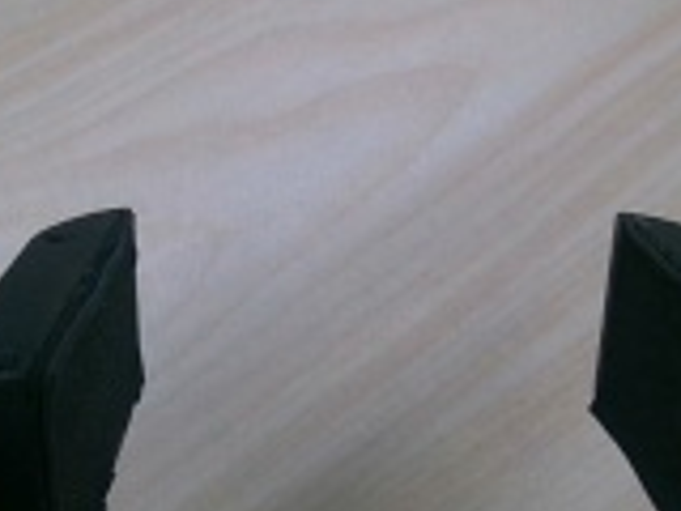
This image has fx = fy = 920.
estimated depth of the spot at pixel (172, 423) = 0.141 metres
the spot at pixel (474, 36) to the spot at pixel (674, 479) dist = 0.108 metres
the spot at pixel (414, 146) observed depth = 0.165 metres
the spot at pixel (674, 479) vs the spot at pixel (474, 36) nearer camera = the spot at pixel (674, 479)
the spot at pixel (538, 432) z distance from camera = 0.145 metres
